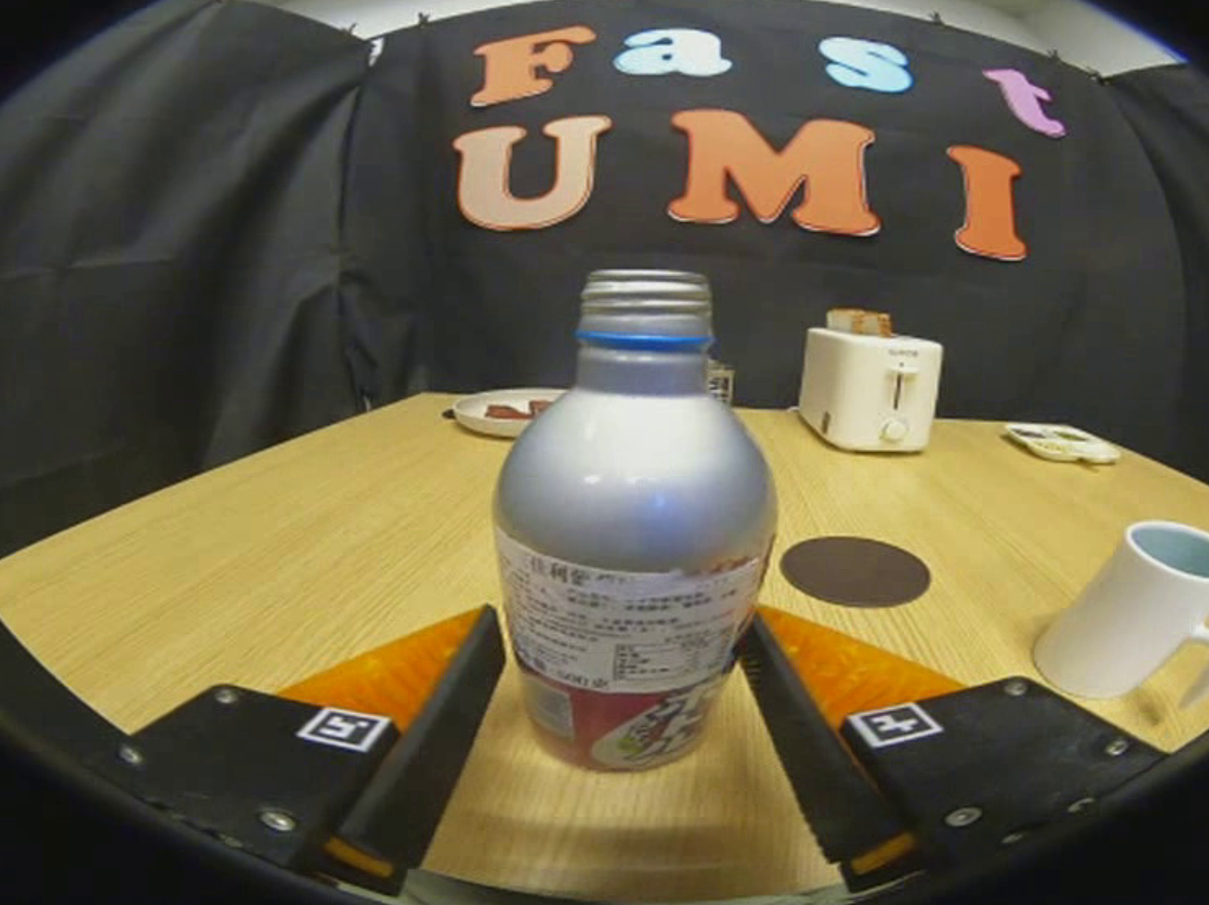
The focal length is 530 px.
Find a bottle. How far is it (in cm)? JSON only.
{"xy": [635, 525], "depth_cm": 10.9}
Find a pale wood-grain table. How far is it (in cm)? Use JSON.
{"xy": [281, 560], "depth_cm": 30.0}
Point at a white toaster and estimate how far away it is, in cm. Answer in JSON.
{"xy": [870, 388], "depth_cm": 52.6}
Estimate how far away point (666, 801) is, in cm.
13.9
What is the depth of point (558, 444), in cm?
11.8
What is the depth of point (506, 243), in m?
0.910
